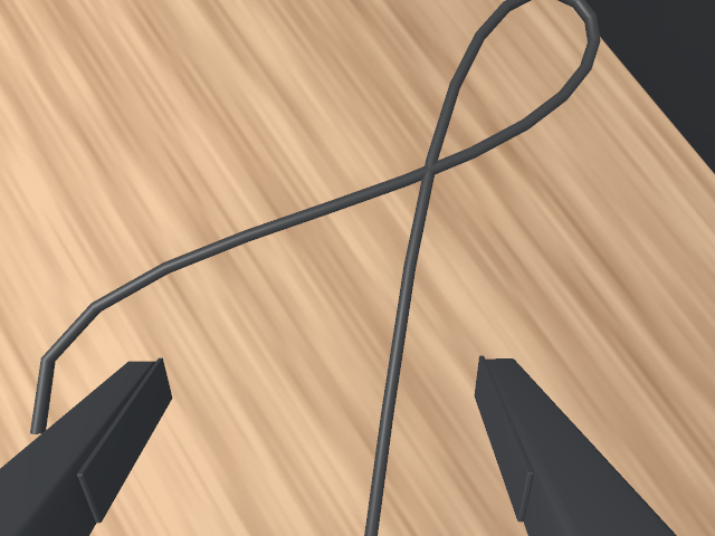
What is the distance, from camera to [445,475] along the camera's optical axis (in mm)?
128

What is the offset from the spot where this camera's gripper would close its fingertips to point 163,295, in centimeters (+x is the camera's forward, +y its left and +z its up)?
(3.3, 5.2, 1.7)

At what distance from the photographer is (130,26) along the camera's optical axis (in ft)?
0.491

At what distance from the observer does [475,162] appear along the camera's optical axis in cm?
14.1

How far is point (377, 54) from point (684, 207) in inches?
4.37

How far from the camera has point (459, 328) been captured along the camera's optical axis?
0.134 meters

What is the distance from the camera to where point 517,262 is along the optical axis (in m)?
0.136

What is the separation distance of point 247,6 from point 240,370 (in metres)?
0.123

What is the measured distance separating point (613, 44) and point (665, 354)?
45.7 centimetres

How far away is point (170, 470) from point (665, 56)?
0.527 m

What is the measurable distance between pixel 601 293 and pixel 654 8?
0.415 meters

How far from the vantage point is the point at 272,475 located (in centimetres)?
12.8

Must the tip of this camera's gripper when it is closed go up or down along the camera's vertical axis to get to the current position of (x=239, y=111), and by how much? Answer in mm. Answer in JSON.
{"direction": "up", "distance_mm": 78}

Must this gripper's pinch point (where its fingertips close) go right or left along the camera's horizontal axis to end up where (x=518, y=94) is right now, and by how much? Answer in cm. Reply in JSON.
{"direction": "right", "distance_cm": 6.2}

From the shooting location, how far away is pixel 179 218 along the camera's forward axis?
14.0 centimetres

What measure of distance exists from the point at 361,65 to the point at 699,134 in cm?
45.2

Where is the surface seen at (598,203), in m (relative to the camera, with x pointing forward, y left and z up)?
(0.138, -0.077, 0.020)

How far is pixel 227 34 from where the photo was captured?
0.149m

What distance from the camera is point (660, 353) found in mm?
132

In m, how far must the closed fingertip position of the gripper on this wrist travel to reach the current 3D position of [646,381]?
0.099

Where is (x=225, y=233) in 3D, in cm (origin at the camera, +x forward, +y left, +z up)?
(13.9, 4.2, 1.1)

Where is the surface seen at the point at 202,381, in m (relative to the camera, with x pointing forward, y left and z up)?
(0.132, 0.047, -0.035)
